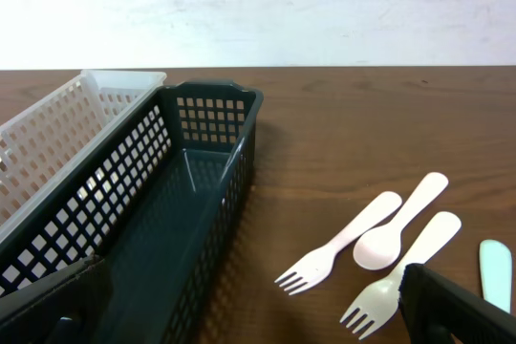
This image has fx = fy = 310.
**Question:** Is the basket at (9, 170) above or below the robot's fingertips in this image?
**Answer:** The basket at (9, 170) appears above the robot's fingertips in the image.

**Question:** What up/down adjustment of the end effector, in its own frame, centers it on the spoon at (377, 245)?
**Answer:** It's 10 centimeters down in the gripper's frame.

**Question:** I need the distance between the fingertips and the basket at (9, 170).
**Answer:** Roughly 33 centimeters.

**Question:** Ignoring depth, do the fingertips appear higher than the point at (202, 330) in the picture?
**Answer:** Yes.

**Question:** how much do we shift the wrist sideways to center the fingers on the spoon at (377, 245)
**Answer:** Around 11 centimeters right.

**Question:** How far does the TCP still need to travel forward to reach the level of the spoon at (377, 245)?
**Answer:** It's 15 centimeters.

